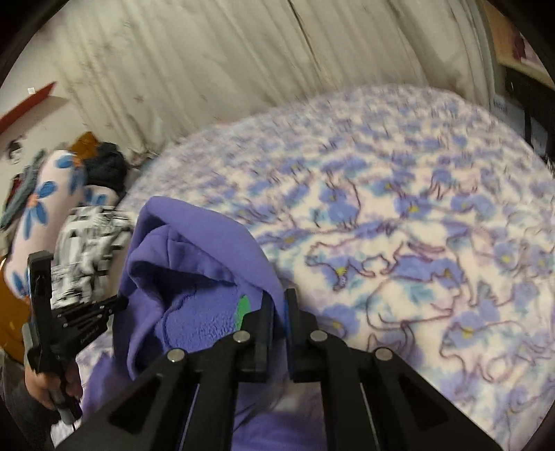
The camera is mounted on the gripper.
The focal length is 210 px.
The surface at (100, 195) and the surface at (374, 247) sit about 103.5 cm from each other.
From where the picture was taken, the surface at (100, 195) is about 68.9 cm away.
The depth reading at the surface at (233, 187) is 43.4 cm.
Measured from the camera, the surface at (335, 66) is 68.7 cm away.
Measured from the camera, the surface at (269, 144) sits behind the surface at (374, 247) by 28.2 cm.
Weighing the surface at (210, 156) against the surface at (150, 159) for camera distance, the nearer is the surface at (210, 156).
